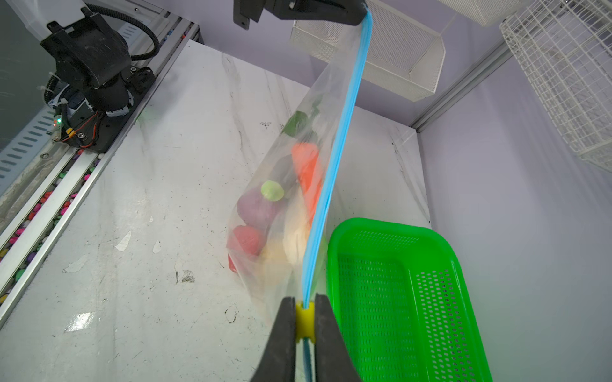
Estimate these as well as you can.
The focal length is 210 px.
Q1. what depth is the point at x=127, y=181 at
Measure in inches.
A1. 14.6 in

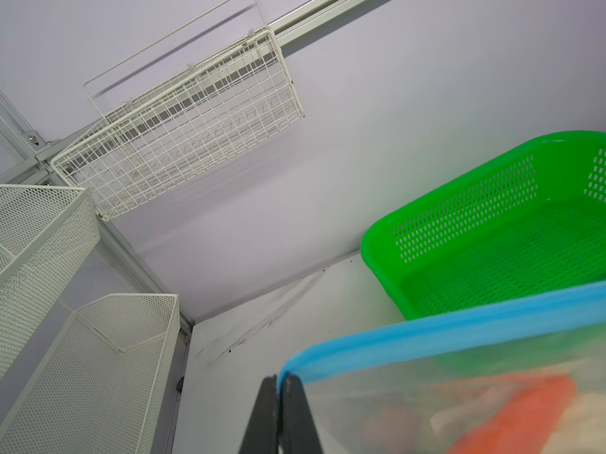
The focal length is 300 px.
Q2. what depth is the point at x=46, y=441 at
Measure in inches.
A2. 11.8 in

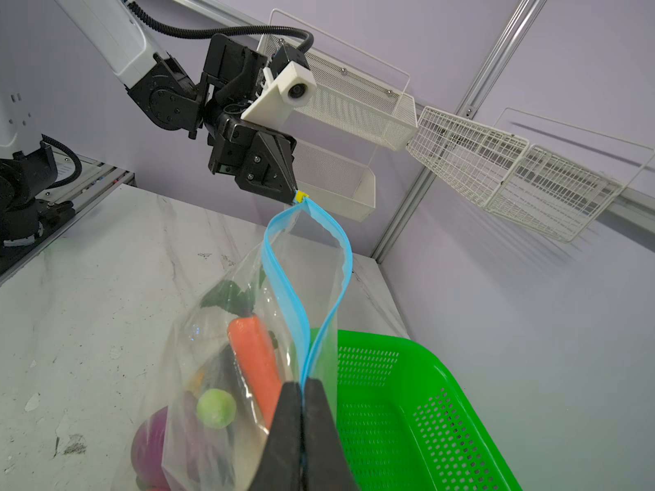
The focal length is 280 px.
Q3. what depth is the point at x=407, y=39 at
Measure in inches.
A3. 23.6 in

